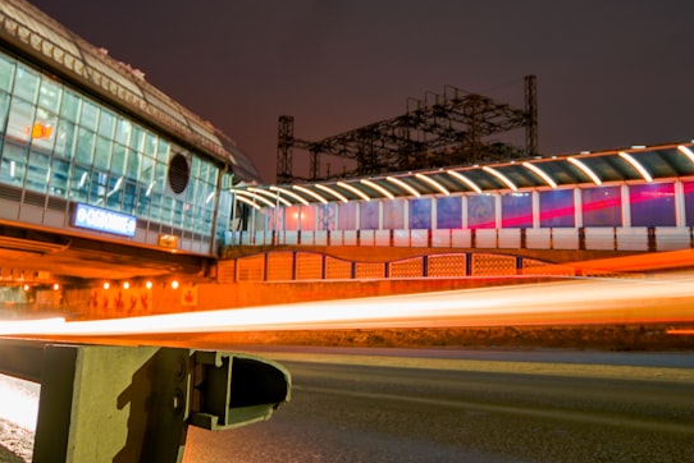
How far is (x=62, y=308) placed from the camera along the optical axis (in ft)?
156

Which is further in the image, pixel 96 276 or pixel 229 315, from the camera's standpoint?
pixel 96 276

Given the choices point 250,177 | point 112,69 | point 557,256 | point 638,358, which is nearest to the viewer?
point 638,358

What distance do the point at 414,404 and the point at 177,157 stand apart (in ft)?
122

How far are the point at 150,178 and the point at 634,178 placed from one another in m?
28.4

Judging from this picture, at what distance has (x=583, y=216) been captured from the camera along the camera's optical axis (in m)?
29.1

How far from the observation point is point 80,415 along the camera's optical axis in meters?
1.58

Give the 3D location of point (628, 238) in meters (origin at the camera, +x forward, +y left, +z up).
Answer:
(25.85, -12.88, -0.30)

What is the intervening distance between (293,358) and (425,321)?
11.2 m

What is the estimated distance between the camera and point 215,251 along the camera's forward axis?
43.5 metres

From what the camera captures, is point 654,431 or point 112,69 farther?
point 112,69

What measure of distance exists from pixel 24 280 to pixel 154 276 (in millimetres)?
9220

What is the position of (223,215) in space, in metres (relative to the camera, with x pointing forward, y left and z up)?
(45.46, 9.66, 1.31)

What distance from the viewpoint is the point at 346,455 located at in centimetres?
451

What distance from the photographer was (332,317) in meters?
25.5

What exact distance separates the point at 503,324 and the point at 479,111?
3745 centimetres

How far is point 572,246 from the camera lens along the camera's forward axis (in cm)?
2642

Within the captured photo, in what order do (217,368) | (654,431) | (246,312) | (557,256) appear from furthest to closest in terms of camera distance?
(246,312)
(557,256)
(654,431)
(217,368)

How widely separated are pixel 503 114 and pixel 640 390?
162 ft

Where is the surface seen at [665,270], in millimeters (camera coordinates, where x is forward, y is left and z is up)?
(24584, -13877, -1676)

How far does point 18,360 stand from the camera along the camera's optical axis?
2.57 m

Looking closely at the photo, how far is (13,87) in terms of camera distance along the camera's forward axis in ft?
88.4

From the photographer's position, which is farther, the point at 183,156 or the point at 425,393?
the point at 183,156
